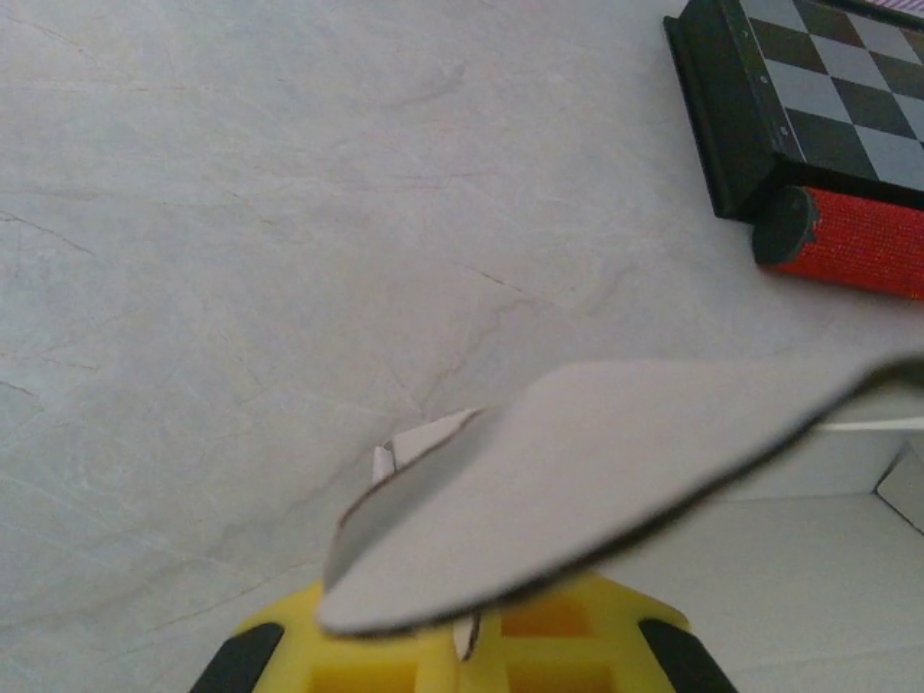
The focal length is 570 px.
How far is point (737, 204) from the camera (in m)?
0.278
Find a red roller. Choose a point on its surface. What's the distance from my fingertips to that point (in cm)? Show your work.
Where the fingertips would meet: at (458, 562), depth: about 9.3 cm
Red roller: at (852, 246), depth: about 24.9 cm
Ahead = object depth - fingertip depth = 24.9 - 9.3 = 15.6 cm
Right of the fingertips: about 17.6 cm
Down from the fingertips: about -8.1 cm
Total distance = sqrt(ahead^2 + right^2 + down^2) = sqrt(15.6^2 + 17.6^2 + (-8.1)^2) = 24.9 cm
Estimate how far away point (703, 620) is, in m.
0.185
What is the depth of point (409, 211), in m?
0.239
